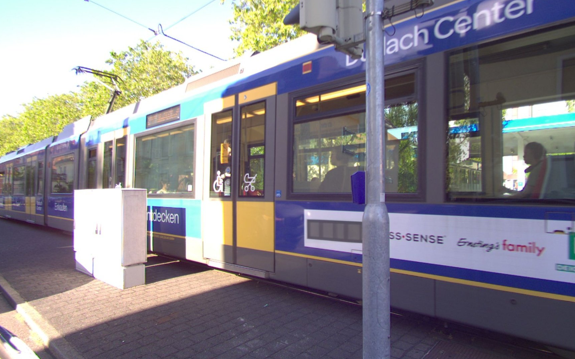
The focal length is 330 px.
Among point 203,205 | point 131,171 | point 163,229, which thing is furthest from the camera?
point 131,171

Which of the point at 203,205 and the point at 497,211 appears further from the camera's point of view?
the point at 203,205

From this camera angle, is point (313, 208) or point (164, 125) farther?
point (164, 125)

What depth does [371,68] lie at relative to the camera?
1.85 metres

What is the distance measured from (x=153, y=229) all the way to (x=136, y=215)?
1.12 meters

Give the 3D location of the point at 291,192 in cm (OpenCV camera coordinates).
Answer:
(4, 14, 390)

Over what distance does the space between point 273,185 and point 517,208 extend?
276 cm

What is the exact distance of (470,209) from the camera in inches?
105

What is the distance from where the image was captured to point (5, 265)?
6.36 m

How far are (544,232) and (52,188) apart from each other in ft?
40.7

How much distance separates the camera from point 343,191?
345 cm

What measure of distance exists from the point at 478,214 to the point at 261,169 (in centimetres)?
250

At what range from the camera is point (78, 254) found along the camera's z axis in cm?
743

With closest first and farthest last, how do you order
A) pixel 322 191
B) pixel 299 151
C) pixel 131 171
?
pixel 322 191
pixel 299 151
pixel 131 171

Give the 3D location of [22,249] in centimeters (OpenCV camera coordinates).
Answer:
(-645, 167, 807)

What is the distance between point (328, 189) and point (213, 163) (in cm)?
201

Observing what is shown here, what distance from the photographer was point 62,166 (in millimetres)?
9655

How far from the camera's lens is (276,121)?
13.7 ft

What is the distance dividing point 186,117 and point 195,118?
0.19 m

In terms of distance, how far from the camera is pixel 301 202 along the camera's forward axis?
382 centimetres

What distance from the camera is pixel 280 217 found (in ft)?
13.2

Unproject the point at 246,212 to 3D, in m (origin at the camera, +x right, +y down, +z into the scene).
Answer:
(-0.55, 0.43, 4.44)

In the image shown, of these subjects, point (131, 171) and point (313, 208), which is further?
point (131, 171)
